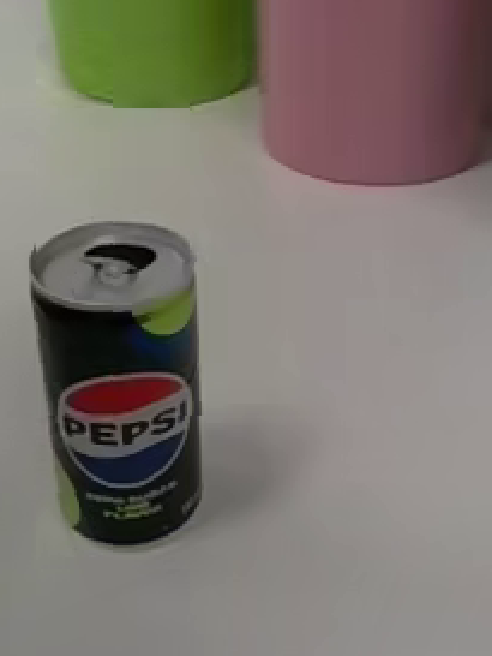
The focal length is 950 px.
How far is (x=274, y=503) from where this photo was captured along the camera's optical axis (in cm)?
35.7

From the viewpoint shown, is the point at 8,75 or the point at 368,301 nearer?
the point at 368,301

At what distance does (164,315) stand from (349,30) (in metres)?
0.298

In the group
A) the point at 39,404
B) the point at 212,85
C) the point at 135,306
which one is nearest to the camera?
the point at 135,306

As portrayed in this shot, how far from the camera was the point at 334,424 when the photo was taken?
15.50 inches

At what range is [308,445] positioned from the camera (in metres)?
0.384

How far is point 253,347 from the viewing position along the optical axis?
1.439 ft

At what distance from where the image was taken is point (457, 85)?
1.807ft

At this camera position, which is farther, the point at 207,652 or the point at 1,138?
the point at 1,138

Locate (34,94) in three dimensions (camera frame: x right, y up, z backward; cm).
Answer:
(-15.5, 17.2, -69.3)

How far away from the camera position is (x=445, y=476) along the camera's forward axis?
369 millimetres

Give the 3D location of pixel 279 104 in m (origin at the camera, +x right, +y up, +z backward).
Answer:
(0.021, 0.139, -0.582)

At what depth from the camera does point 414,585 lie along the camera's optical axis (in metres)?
0.326

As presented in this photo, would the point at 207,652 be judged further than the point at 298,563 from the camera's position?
No

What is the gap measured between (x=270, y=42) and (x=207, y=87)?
0.119 meters

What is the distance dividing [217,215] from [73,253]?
0.790 feet

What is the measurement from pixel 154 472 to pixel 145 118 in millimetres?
390

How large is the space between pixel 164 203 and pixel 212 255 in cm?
6.8

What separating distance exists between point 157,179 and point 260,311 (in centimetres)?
15.8

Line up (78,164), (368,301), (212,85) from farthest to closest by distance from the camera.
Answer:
(212,85) → (78,164) → (368,301)

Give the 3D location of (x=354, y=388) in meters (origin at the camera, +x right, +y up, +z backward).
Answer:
(0.047, -0.026, -0.413)

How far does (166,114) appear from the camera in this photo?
667mm

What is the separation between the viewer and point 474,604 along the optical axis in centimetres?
31.9
